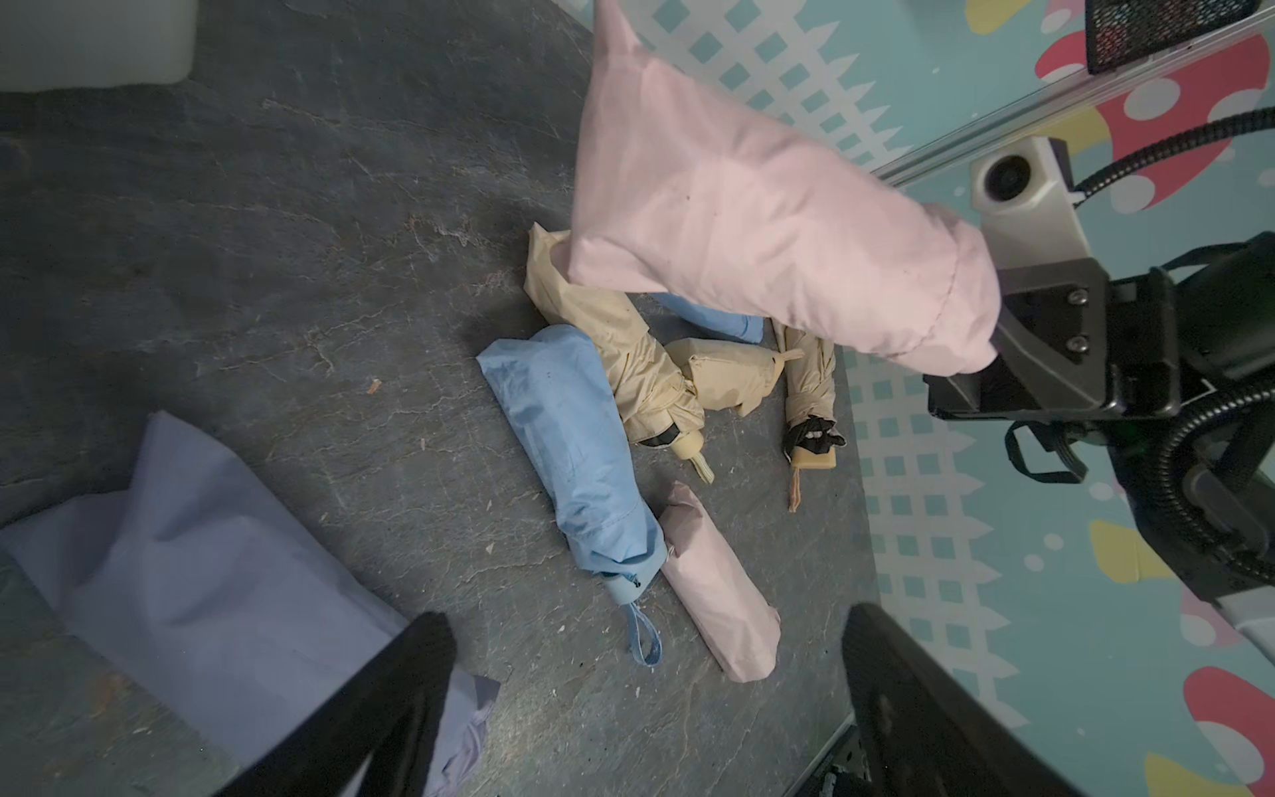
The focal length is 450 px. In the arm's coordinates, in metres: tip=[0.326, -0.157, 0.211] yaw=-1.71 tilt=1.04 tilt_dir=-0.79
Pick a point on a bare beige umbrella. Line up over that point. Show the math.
Bare beige umbrella: pixel (661, 413)
Where the gripper would land: (368, 575)
Gap right in the image ≈ 0.167 m
Gap up in the image ≈ 0.099 m
Image right, in the arm's axes = (cos(yaw), sin(yaw)) = (cos(-1.71), sin(-1.71)) = (-0.139, -0.990)
Image up, in the arm's axes = (-sin(yaw), cos(yaw)) = (0.990, -0.139)
Move = gap right · image right + gap up · image up = 0.167 · (-0.139, -0.990) + 0.099 · (0.990, -0.139) = (0.075, -0.179) m
Target = tip + move = (0.326, -0.157) + (0.075, -0.179) = (0.401, -0.336) m
Length of the move = √(0.075² + (-0.179)²) = 0.194 m
Already lined up (within 0.02 m)? 0.194 ≥ 0.02, so no
